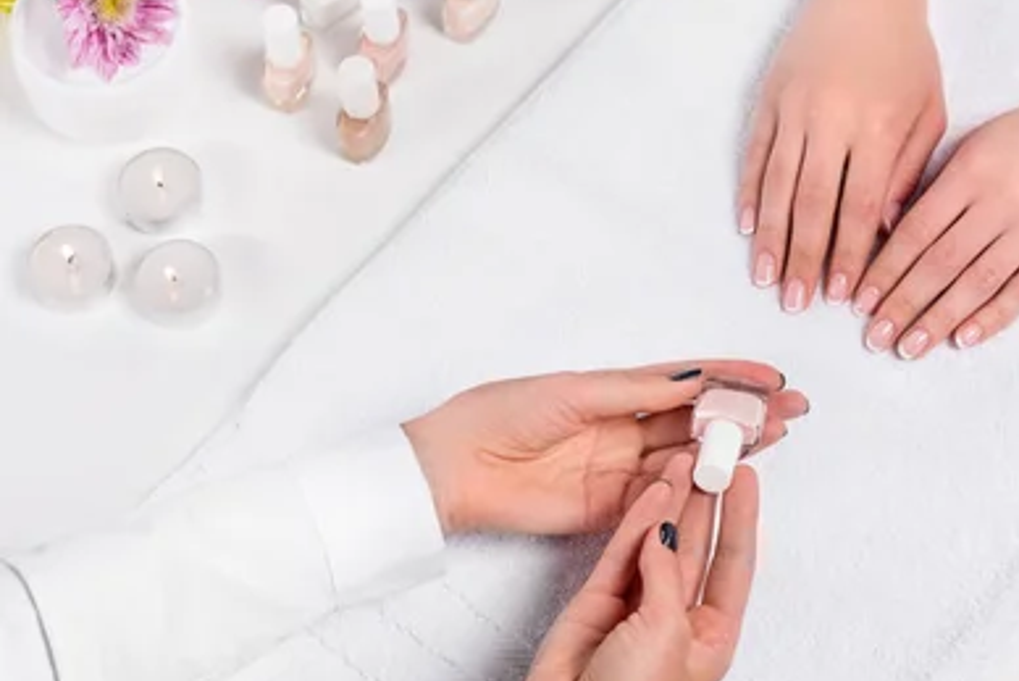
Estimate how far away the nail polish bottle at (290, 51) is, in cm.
122.9
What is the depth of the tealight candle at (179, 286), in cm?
117.5
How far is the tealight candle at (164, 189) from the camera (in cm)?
119.9
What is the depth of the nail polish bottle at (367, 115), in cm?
122.1
